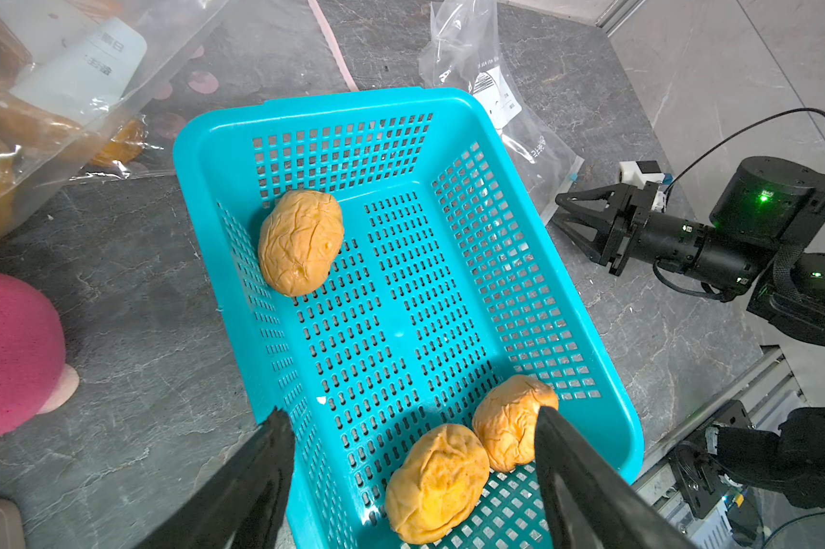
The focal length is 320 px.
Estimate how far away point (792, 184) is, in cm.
28.0
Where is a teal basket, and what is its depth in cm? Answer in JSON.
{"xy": [446, 305], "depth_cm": 35.5}
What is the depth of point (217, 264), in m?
0.187
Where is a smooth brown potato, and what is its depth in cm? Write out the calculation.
Position in the image: (439, 480)
Edges: (404, 462), (472, 510)
Size in pixels = √((472 - 404)² + (510 - 462)²) = 83 px
True size ≈ 6.0 cm
Depth = focal length · true size / size in pixels = 320 · 6.0 / 83 = 23.1 cm
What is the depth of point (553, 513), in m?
0.080
